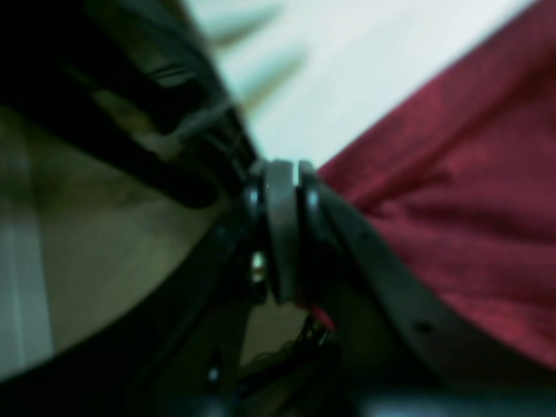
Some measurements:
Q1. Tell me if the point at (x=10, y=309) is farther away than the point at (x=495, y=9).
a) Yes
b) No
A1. a

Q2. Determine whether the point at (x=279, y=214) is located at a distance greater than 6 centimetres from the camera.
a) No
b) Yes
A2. b

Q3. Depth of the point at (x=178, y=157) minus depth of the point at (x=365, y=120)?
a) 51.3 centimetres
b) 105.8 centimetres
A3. b

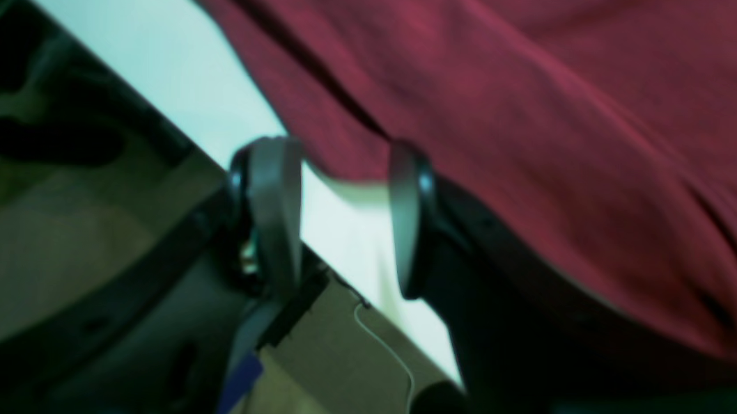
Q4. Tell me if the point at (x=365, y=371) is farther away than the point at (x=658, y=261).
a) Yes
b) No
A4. a

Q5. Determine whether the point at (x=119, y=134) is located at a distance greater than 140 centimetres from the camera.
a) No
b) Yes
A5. a

